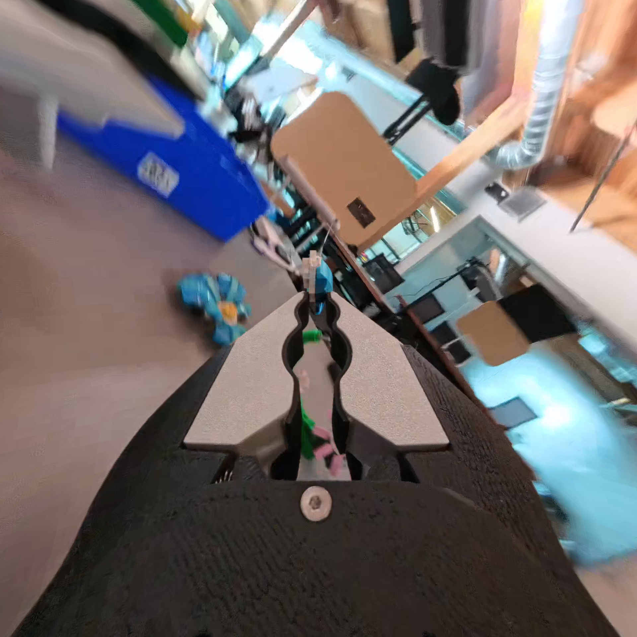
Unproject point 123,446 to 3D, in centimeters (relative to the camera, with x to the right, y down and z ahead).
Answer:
(-11.4, 7.5, 15.6)

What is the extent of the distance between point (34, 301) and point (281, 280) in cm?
43.6

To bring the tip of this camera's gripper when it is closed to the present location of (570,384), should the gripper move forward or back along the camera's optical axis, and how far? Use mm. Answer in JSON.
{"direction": "forward", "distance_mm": 2856}

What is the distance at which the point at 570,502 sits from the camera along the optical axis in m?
2.82

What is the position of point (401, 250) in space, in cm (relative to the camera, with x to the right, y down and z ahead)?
(151.9, -123.4, 488.4)

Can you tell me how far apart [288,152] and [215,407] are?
2.338ft

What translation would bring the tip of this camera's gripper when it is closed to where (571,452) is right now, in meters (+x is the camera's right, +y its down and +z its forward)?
(2.727, 1.455, 2.731)

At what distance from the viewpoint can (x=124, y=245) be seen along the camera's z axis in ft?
0.86

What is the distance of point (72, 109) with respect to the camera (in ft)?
0.30

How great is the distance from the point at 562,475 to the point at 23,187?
4315 millimetres

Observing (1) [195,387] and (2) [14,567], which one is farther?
(2) [14,567]

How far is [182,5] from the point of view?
0.80m

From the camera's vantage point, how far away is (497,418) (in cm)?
210.3

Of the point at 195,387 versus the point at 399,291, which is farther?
the point at 399,291

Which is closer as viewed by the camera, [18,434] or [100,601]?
[100,601]

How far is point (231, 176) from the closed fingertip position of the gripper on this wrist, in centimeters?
31.3

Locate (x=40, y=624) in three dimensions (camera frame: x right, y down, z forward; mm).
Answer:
(-42, 46, 40)

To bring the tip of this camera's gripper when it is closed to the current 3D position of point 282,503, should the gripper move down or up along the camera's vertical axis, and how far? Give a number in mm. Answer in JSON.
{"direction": "down", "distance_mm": 48}

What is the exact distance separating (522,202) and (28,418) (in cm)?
469.7

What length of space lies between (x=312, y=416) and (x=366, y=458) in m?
0.29

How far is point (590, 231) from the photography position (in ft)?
10.28

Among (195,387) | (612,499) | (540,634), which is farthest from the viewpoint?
(612,499)

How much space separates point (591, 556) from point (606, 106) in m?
4.20

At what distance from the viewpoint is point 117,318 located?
0.676ft

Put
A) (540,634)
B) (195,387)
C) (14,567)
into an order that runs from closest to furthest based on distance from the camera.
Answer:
(540,634), (195,387), (14,567)

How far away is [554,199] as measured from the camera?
336.8 cm

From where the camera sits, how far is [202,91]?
117 mm
